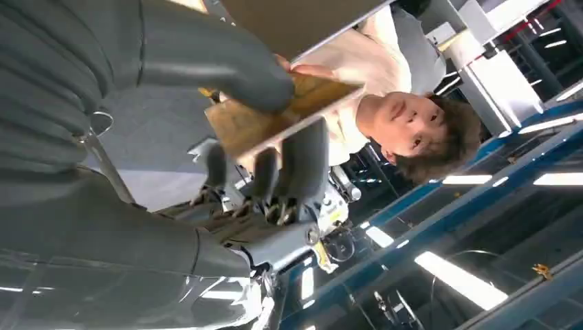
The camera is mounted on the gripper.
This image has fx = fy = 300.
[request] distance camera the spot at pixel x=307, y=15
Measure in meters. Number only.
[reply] 0.270
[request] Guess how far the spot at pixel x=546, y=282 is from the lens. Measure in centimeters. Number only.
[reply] 203.4
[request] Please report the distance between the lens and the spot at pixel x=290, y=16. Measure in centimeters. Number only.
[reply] 27.3
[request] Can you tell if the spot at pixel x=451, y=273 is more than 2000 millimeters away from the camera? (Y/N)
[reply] Y
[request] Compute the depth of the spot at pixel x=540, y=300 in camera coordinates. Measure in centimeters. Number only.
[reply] 203.6
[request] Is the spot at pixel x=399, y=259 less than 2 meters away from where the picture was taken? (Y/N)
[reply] N
